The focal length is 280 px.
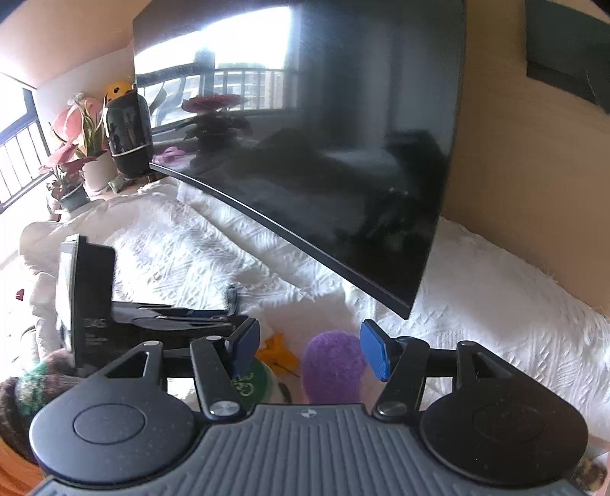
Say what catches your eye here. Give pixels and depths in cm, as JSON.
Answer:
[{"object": "white bedspread", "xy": [495, 305], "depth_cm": 24.5}, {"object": "dark vase", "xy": [127, 133], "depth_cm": 62.5}, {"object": "large dark curved screen", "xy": [324, 152], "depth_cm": 23.7}]

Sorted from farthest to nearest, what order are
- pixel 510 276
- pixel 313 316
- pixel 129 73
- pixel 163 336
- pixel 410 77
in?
pixel 129 73
pixel 313 316
pixel 510 276
pixel 163 336
pixel 410 77

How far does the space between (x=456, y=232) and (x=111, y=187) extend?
3.391 ft

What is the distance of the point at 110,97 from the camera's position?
98.7 centimetres

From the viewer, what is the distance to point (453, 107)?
139 millimetres

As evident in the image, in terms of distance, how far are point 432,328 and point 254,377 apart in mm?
198

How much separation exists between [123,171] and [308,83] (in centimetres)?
73.9

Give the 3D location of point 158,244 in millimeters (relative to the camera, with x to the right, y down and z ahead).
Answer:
(-254, -20, 439)

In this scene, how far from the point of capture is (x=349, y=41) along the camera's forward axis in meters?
0.163

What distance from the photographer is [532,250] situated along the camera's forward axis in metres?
0.247

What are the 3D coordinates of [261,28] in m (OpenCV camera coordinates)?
(-0.044, -0.223, 0.209)

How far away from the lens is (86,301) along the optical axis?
0.170m

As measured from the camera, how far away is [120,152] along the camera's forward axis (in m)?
0.649

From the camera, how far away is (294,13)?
17.8cm

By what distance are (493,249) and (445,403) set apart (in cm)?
27.2

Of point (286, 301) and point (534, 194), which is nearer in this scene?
point (534, 194)

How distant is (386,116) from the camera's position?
6.98 inches

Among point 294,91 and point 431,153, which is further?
point 294,91
